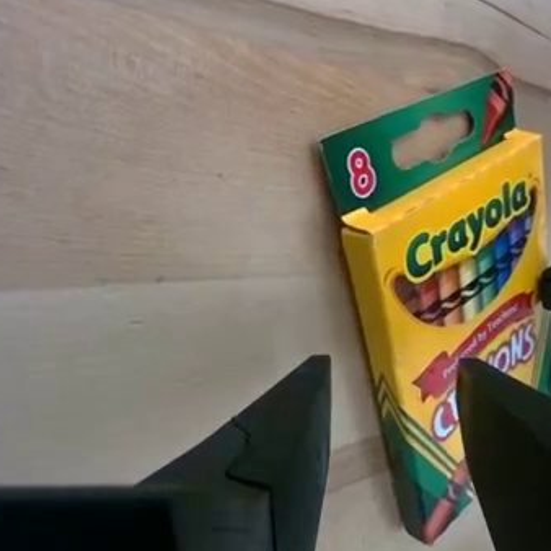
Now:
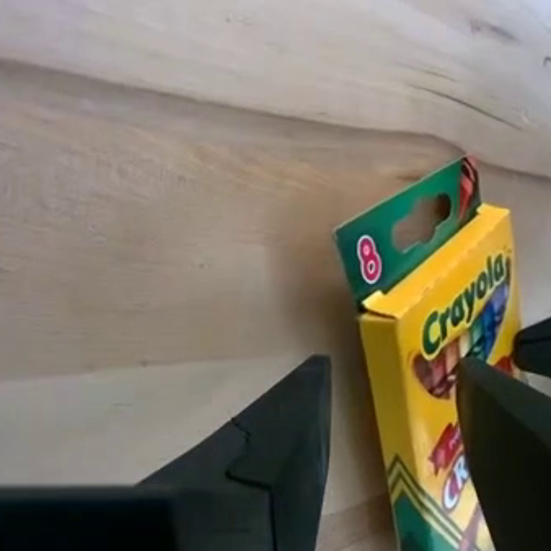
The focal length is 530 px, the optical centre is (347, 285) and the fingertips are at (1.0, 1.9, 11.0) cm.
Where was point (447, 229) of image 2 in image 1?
[465, 149]
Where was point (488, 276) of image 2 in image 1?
[503, 204]
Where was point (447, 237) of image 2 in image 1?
[464, 158]
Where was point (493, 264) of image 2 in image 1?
[511, 192]
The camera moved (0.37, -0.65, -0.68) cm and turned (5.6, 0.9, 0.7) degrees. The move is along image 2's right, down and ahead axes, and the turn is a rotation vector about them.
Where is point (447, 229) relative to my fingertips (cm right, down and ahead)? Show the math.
In image 1: (465, 149)
Lens distortion: small
Without the rotation = (465, 149) rotated by (-5.6, -0.9, -0.7) degrees = (453, 202)
Parallax in y = 202 - 229 = -27 px
Pixels from centre = 202 - 285 = -83 px
Depth = (focal length * move down - pixels from centre * move ahead) / parallax = (530 * (-0.65) - (-83) * (-0.68)) / (-27) = (-344.5 - 56.44) / (-27) = -400.94 / (-27) = 14.8 cm
Right of the camera = (x - centre x) * depth / focal length = (447 - 347) * 14.8 / 530 = 2.8 cm
Down from the camera = (y - centre y) * depth / focal length = (229 - 285) * 14.8 / 530 = -1.6 cm
From the fingertips = (right, down, depth) - fingertips = (2.8, -1.6, 14.8) - (1.0, 1.9, 11.0) = (1.8, -3.5, 3.8) cm
Between the fingers? no
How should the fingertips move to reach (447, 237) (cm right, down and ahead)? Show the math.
In image 1: (464, 158)
Lens distortion: small
Without the rotation = (464, 158) rotated by (-5.6, -0.9, -0.7) degrees = (452, 211)
Parallax in y = 211 - 237 = -26 px
Pixels from centre = 211 - 285 = -74 px
Depth = (focal length * move down - pixels from centre * move ahead) / parallax = (530 * (-0.65) - (-74) * (-0.68)) / (-26) = (-344.5 - 50.32) / (-26) = -394.82 / (-26) = 15.2 cm
Right of the camera = (x - centre x) * depth / focal length = (447 - 347) * 15.2 / 530 = 2.9 cm
Down from the camera = (y - centre y) * depth / focal length = (237 - 285) * 15.2 / 530 = -1.4 cm
From the fingertips = (right, down, depth) - fingertips = (2.9, -1.4, 15.2) - (1.0, 1.9, 11.0) = (1.9, -3.3, 4.2) cm
Between the fingers? no
